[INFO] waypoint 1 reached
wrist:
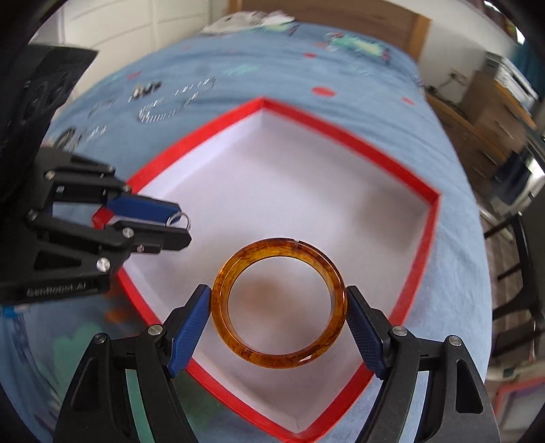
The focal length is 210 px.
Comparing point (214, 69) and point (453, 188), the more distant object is point (214, 69).
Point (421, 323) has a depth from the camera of 12.2 centimetres.
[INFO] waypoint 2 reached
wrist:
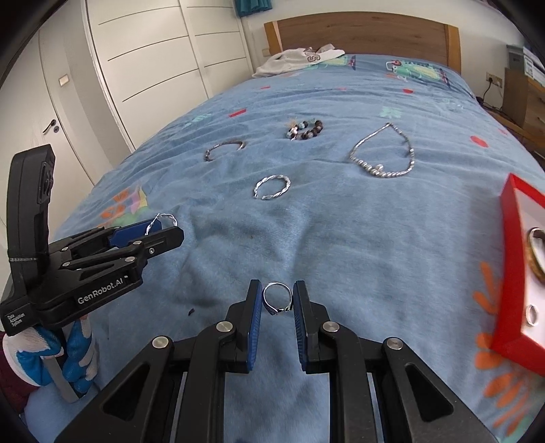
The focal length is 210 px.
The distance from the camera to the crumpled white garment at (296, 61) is 99.2 centimetres.
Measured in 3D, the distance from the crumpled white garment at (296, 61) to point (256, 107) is 94.7 centimetres.
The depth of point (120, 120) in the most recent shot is 76.8 centimetres.
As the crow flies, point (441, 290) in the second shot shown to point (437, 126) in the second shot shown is 35.4 centimetres.
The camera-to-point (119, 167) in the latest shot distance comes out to 52.8 centimetres.
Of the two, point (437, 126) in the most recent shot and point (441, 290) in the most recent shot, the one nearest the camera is point (441, 290) in the most recent shot.
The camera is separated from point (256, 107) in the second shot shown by 45.3 centimetres.
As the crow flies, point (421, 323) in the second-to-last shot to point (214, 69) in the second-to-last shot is 55.5 centimetres.
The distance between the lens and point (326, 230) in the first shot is 16.1 centimetres.
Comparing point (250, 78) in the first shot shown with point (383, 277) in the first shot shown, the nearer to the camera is point (383, 277) in the first shot shown.
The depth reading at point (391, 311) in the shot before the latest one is 12.5 centimetres.
